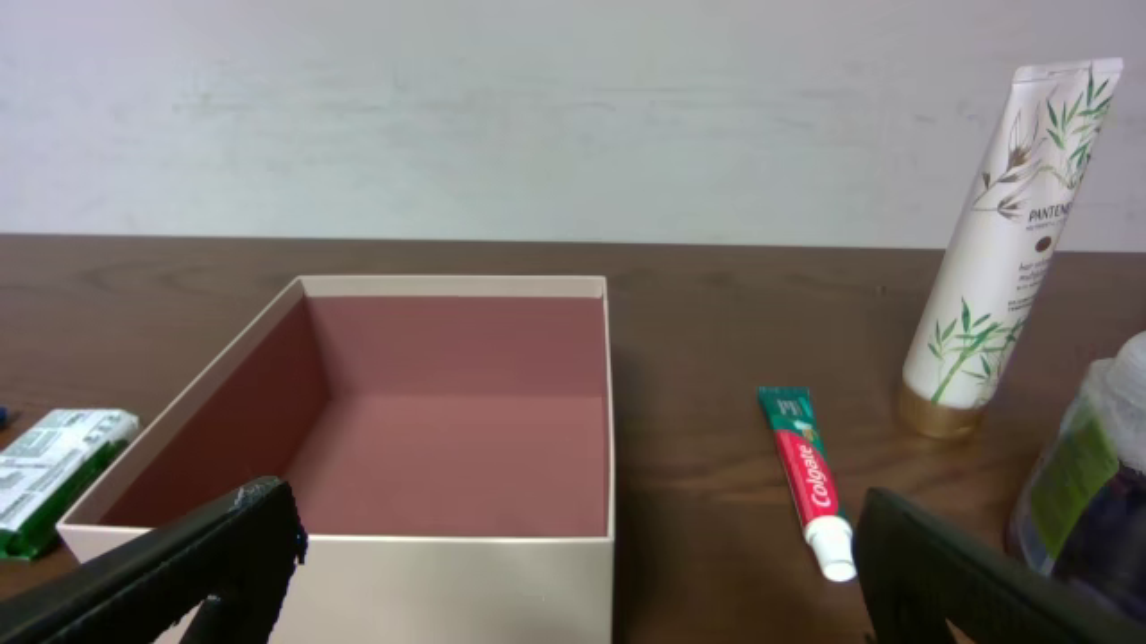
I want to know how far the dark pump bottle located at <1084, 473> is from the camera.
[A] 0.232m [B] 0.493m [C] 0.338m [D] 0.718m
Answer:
A
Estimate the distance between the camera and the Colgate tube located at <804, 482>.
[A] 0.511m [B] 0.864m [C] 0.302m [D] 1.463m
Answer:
C
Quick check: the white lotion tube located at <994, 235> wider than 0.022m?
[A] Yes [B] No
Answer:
A
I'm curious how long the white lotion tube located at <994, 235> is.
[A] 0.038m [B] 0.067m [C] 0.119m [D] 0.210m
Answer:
D
